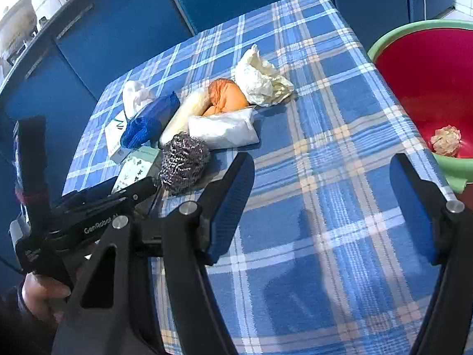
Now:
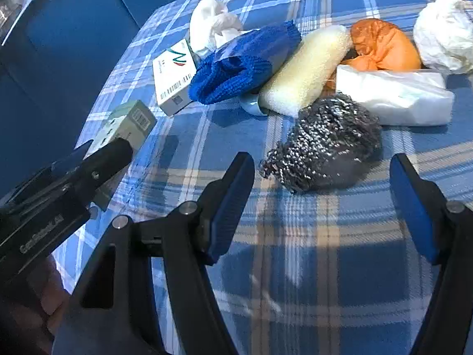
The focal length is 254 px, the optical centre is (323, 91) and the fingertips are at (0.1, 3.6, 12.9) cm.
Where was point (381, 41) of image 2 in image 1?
[222, 93]
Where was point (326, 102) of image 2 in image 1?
[172, 139]
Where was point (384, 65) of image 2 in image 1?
[225, 109]
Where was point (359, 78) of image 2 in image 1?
[197, 121]
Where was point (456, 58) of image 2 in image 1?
[258, 95]
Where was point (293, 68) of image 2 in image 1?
[172, 121]
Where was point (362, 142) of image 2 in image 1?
[190, 158]
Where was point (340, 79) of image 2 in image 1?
[189, 124]
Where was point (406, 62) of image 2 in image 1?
[235, 105]
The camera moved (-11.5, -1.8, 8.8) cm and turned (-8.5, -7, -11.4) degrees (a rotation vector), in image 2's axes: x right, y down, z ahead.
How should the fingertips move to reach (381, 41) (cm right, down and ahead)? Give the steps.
Match in image 1: (222, 93)
Lens distortion: too large to triangulate
Estimated depth ≈ 18.1 cm
Right of the camera ≈ 4.3 cm
Down from the camera ≈ -3.7 cm
Offset = (right, down, depth) - fingertips = (4.3, -3.7, 18.1) - (0.1, 3.6, 12.9) = (4.2, -7.3, 5.2) cm
Between the fingers? no
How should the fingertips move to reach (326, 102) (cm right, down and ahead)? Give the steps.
Match in image 1: (172, 139)
Lens distortion: too large to triangulate
Estimated depth ≈ 12.8 cm
Right of the camera = (x - centre x) * depth / focal length = (326 - 323) * 12.8 / 254 = 0.2 cm
Down from the camera = (y - centre y) * depth / focal length = (102 - 91) * 12.8 / 254 = 0.6 cm
Offset = (right, down, depth) - fingertips = (0.2, 0.6, 12.8) - (0.1, 3.6, 12.9) = (0.1, -3.0, -0.1) cm
Between the fingers? no
